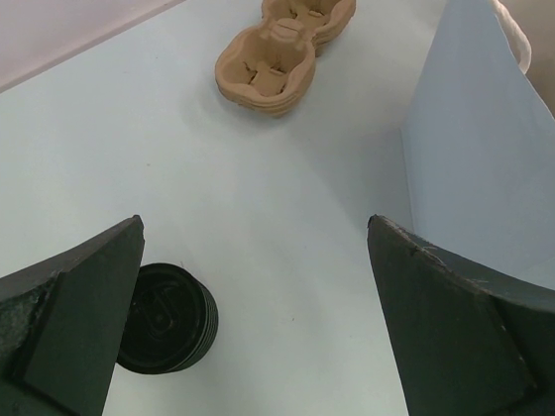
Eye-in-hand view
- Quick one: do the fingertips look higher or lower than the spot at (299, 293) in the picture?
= higher
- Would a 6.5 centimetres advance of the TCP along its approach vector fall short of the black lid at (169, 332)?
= no
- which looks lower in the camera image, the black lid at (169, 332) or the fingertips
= the black lid at (169, 332)
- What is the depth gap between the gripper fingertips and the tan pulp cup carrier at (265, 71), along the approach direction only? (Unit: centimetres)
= 33.2
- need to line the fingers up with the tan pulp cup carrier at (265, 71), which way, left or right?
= right
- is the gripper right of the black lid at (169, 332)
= yes
